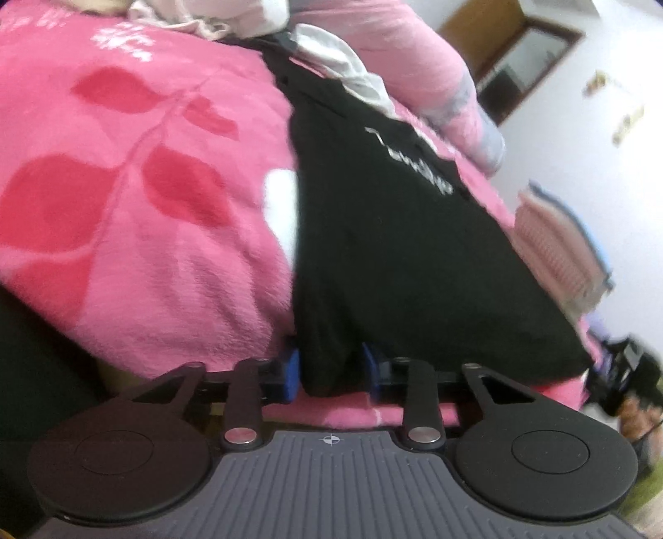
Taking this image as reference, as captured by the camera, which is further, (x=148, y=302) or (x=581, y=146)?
(x=581, y=146)

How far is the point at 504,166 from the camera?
6.089 feet

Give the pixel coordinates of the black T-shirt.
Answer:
(398, 249)

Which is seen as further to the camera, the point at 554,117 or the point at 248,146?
the point at 554,117

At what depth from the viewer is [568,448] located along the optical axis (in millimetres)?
47

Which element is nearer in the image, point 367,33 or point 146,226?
point 146,226

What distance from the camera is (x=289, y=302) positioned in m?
0.135

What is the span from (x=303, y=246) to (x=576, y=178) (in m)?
1.962

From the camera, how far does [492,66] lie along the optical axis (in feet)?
7.302

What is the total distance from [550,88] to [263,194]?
99.50 inches

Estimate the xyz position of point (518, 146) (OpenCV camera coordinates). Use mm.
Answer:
(1308, -897, 1779)

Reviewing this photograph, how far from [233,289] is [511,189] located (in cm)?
213.4

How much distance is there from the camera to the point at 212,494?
0.044 meters

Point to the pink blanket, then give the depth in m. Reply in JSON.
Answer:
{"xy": [137, 195], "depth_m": 0.108}

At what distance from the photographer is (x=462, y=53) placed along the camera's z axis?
2021 millimetres

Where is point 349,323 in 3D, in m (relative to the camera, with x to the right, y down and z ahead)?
(0.008, 0.023, 0.146)

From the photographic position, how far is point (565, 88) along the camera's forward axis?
1.441 m

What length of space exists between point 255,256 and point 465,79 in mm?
1086

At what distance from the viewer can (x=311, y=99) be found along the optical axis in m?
0.344
